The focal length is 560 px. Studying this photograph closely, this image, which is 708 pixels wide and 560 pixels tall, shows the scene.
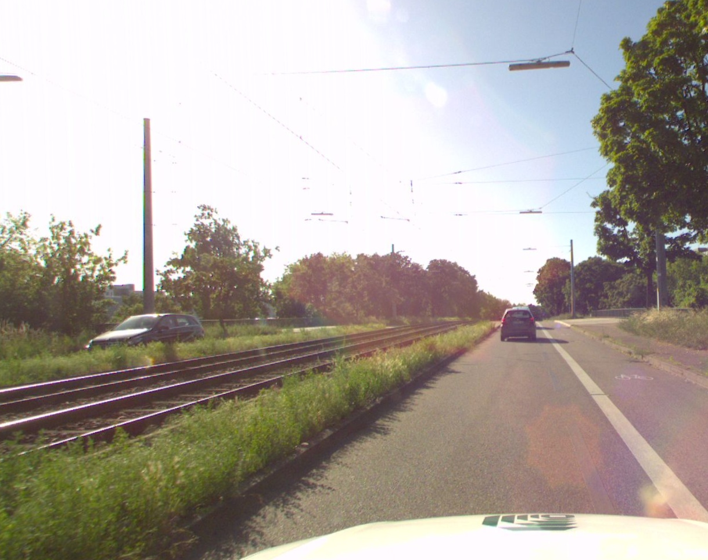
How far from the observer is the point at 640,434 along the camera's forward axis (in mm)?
5964

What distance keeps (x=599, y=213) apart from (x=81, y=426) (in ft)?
81.3

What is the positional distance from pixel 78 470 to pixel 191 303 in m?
86.2

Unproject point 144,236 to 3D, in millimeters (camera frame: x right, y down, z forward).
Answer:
(-9412, -2029, 31572)

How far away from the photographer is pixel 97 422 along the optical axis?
8.74 m

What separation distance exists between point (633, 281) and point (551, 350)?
172 ft

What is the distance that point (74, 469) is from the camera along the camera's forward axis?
4.78m

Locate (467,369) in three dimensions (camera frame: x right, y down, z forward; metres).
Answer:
(2.81, 2.15, 13.54)

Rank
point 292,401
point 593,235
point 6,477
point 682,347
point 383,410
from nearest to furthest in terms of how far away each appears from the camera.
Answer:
point 6,477, point 292,401, point 383,410, point 682,347, point 593,235

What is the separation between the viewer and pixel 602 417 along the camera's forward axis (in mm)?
6964

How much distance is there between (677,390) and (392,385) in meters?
5.05

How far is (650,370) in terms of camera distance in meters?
11.9

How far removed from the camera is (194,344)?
2085 centimetres

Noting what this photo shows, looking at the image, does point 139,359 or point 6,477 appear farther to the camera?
point 139,359

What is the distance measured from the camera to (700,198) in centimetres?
1288

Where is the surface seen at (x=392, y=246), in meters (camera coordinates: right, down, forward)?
(6.07, -4.68, 81.37)

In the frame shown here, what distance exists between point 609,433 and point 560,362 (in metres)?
8.69

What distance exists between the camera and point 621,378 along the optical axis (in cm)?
1060

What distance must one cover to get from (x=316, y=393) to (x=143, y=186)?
25.8 meters

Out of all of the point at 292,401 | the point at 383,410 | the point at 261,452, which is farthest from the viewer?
the point at 383,410

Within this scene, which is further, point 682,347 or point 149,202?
point 149,202

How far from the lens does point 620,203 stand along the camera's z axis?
54.1 ft

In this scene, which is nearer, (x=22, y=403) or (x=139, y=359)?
(x=22, y=403)
